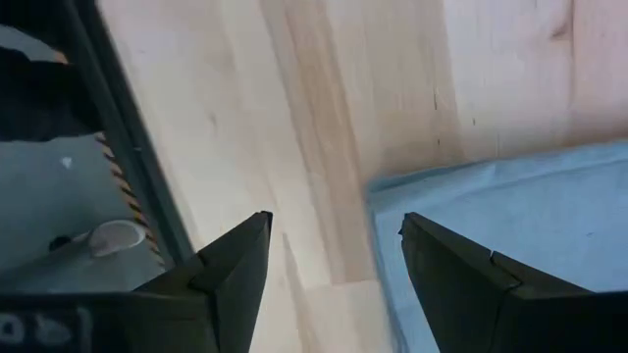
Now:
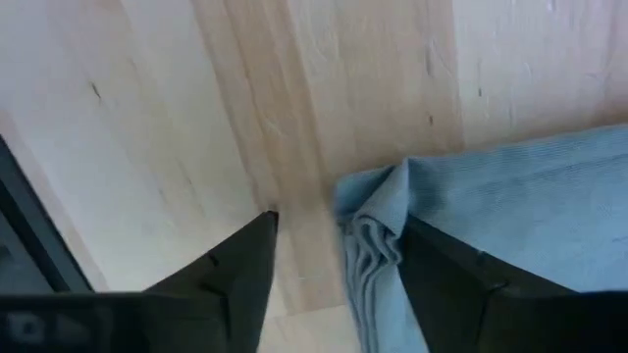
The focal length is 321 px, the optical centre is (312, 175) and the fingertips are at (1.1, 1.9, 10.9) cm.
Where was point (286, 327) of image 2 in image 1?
[329, 297]
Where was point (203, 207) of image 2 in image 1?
[276, 197]
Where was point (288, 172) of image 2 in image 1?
[336, 176]
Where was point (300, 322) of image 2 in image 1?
[341, 292]
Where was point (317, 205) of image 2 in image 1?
[358, 196]
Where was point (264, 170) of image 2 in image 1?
[320, 173]
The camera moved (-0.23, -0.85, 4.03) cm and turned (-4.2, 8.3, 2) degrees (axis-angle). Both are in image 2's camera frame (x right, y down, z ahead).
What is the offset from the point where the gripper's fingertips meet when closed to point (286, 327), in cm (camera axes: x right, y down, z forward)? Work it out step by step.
In image 1: (329, 297)
Lens distortion: small
Without the rotation = (329, 297) rotated by (4.2, -8.3, -2) degrees = (286, 271)
Shift in y = 271 - 327 = -56 px
Pixels from centre = 271 - 175 = 96 px
Depth = (focal length * move down - pixels from centre * move ahead) / shift = (321 * (-0.85) - 96 * 4.03) / (-56) = (-272.85 - 386.88) / (-56) = -659.73 / (-56) = 11.8 cm
Right of the camera = (x - centre x) * depth / focal length = (286 - 312) * 11.8 / 321 = -1.0 cm
Down from the camera = (y - centre y) * depth / focal length = (327 - 175) * 11.8 / 321 = 5.6 cm
Offset = (right, down, depth) - fingertips = (-1.0, 5.6, 11.8) - (1.1, 1.9, 10.9) = (-2.1, 3.7, 0.9) cm
Would closing now pinch that exact spot? no
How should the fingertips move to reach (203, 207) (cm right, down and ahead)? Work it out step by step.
In image 1: (276, 197)
Lens distortion: small
Without the rotation = (276, 197) rotated by (4.2, -8.3, -2) degrees = (228, 176)
Shift in y = 176 - 207 = -31 px
Pixels from centre = 176 - 175 = 1 px
Depth = (focal length * move down - pixels from centre * move ahead) / shift = (321 * (-0.85) - 1 * 4.03) / (-31) = (-272.85 - 4.03) / (-31) = -276.88 / (-31) = 8.9 cm
Right of the camera = (x - centre x) * depth / focal length = (203 - 312) * 8.9 / 321 = -3.0 cm
Down from the camera = (y - centre y) * depth / focal length = (207 - 175) * 8.9 / 321 = 0.9 cm
Offset = (right, down, depth) - fingertips = (-3.0, 0.9, 8.9) - (1.1, 1.9, 10.9) = (-4.1, -1.0, -2.0) cm
Would closing now pinch that exact spot? maybe
